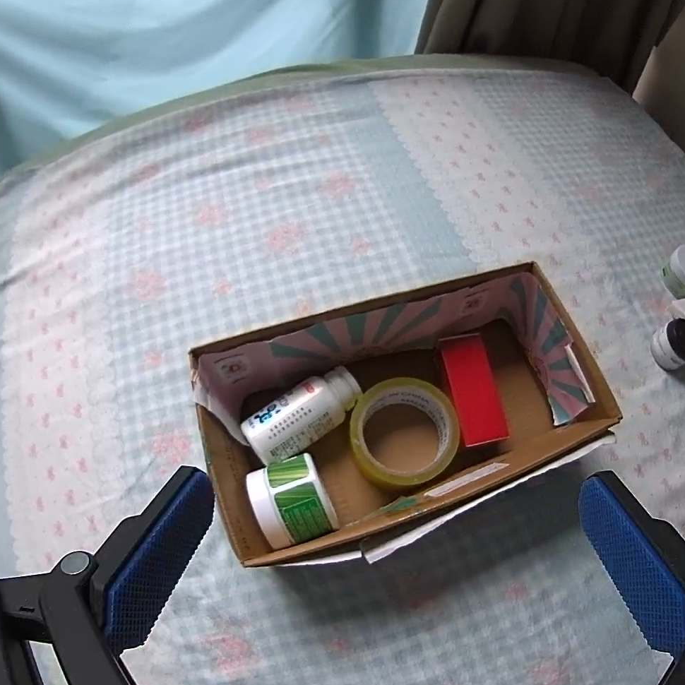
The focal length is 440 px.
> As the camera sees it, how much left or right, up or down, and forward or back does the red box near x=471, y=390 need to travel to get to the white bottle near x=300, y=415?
14.7 cm to the left, 2.1 cm down and 2.7 cm back
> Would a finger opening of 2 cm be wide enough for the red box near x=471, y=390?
no
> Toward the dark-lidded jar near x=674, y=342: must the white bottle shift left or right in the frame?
right
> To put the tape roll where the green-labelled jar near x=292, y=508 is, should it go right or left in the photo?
left
